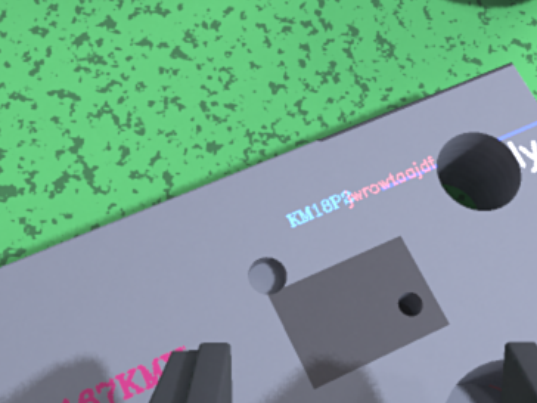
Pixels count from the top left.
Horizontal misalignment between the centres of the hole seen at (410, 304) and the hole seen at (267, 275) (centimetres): 3.1 centimetres
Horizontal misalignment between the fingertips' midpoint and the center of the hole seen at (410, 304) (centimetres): 3.1 centimetres
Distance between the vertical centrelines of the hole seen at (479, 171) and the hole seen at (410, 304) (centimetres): 3.6 centimetres
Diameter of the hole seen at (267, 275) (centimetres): 0.8 centimetres
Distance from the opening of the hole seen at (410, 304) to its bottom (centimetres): 0.9 centimetres
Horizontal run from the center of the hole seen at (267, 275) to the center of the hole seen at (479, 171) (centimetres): 5.5 centimetres
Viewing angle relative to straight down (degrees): 23°
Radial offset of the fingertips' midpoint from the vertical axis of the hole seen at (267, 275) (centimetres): 3.4 centimetres
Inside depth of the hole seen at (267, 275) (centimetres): 0.4 centimetres
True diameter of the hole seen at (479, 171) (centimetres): 2.0 centimetres
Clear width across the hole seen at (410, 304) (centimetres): 0.5 centimetres
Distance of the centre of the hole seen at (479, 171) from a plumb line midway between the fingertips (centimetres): 6.7 centimetres
